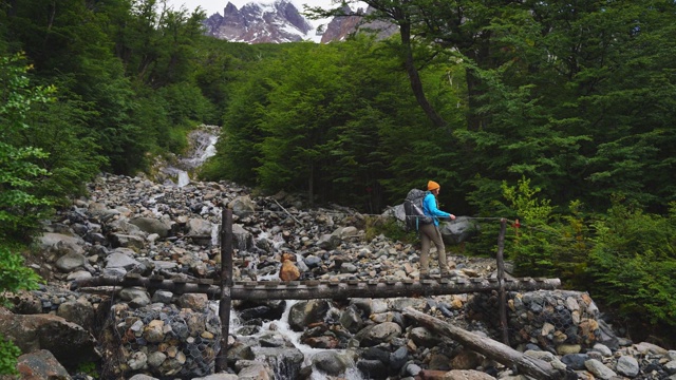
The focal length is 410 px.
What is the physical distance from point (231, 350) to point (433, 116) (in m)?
10.3

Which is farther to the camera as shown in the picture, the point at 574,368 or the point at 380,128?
the point at 380,128

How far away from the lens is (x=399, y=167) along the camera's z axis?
15023 mm

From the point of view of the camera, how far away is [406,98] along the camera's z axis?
16531 mm

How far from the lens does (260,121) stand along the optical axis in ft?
70.9

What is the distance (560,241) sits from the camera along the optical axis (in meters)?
9.12

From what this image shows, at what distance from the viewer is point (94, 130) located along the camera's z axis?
17500 millimetres

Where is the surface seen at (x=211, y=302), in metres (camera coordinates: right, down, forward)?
(-2.75, 2.45, 9.00)

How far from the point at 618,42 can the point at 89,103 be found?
1780 centimetres

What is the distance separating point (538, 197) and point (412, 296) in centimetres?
466

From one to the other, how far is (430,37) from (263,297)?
35.8ft

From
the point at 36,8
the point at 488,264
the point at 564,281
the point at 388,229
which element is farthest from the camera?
the point at 36,8

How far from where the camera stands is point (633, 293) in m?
7.90

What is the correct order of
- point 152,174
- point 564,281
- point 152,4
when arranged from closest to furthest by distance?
point 564,281
point 152,174
point 152,4

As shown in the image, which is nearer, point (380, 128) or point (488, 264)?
point (488, 264)

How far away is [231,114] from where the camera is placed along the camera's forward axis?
24078 mm

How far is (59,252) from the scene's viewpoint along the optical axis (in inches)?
379

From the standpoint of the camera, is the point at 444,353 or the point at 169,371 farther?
the point at 444,353

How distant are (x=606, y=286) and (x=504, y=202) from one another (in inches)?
144

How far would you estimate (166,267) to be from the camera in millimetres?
10391

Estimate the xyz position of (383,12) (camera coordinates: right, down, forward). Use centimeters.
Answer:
(161, -622, 1443)

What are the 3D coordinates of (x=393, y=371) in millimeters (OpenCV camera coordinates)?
(1020, 3332, 7594)

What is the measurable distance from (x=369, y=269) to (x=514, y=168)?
453 cm
